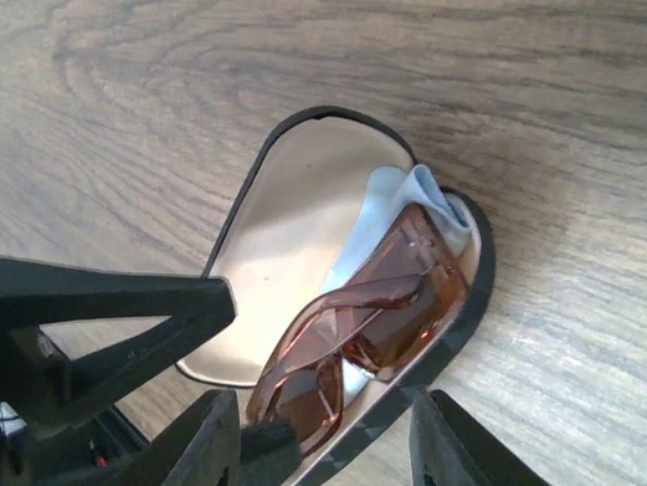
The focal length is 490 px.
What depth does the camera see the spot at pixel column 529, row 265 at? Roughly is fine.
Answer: Estimated at 17 centimeters.
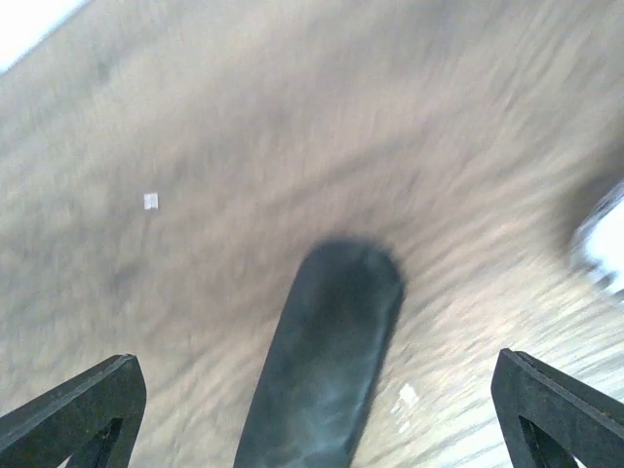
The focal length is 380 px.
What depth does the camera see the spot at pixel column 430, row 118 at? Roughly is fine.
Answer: Estimated at 24 centimeters.
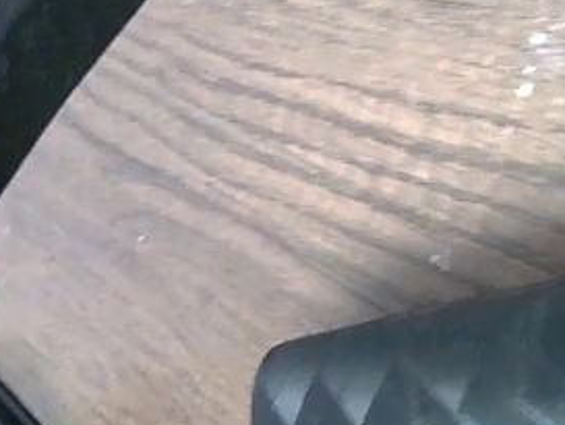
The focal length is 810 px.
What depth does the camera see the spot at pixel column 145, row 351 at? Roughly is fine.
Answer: Estimated at 33 centimeters.
